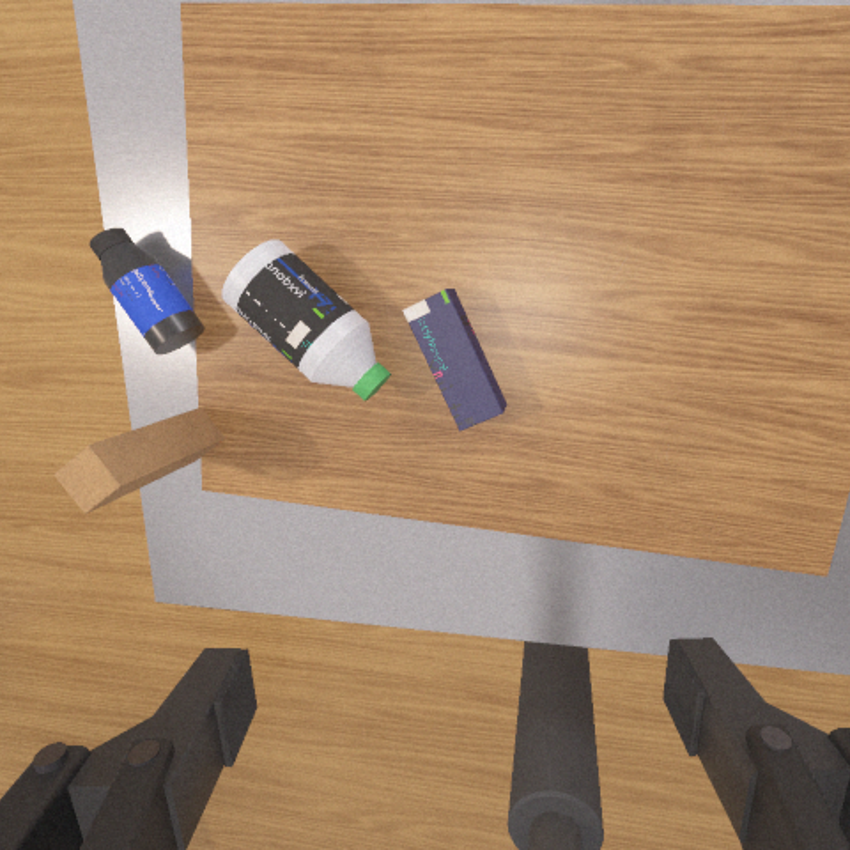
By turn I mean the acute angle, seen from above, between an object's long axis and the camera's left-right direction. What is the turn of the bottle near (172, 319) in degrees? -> About 55°
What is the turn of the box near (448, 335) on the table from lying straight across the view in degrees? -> About 64°
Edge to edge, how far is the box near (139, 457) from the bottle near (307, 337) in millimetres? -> About 107 millimetres
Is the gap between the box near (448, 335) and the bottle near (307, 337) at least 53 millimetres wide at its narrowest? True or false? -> False
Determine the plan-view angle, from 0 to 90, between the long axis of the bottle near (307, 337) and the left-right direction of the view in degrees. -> About 41°
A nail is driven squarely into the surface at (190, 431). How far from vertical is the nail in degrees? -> About 90°
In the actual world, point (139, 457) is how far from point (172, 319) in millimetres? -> About 114 millimetres
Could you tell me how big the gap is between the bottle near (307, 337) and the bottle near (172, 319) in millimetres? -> About 42 millimetres
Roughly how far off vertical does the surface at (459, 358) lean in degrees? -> About 90°
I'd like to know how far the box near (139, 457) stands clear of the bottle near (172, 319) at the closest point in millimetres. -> About 52 millimetres
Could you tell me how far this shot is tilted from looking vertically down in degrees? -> About 19°
